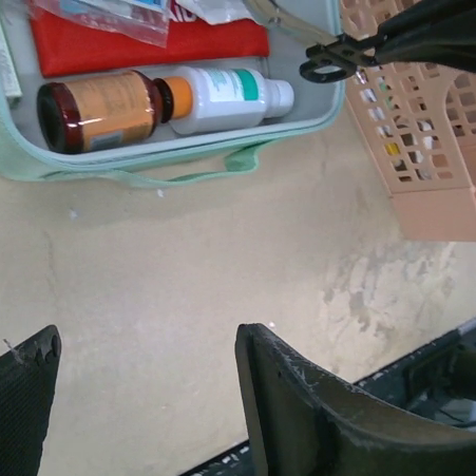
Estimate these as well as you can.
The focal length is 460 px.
**How big is the gap between the gripper tips and the white bottle?**
22.5 cm.

**From fingertips to the red pouch, what's the distance?**
22.2 cm.

